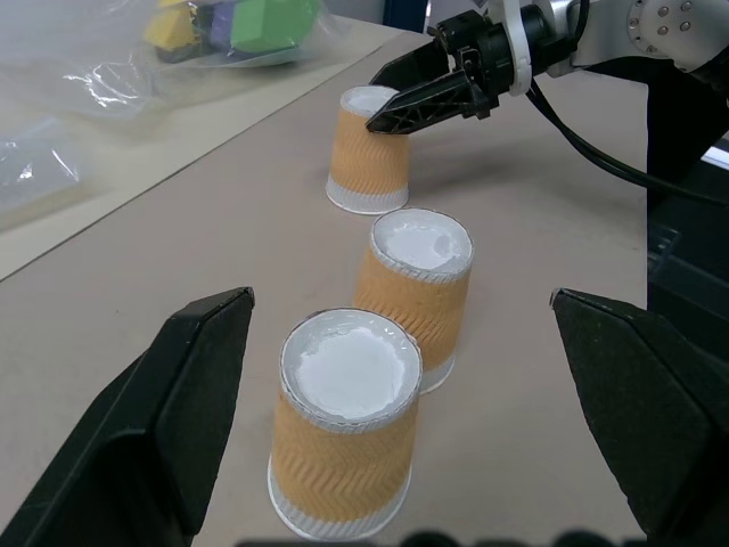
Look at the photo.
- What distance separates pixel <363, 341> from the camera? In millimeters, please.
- I'd estimate 176 millimeters.
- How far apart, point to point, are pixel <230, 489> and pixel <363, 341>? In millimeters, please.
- Around 99 millimeters.
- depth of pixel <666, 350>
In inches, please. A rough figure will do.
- Roughly 3 inches from the viewpoint.
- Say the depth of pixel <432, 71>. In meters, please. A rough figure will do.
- 0.37 meters or so.
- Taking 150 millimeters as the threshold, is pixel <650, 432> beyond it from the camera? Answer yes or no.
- no
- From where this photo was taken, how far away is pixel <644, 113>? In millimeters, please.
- It's roughly 561 millimeters from the lens.
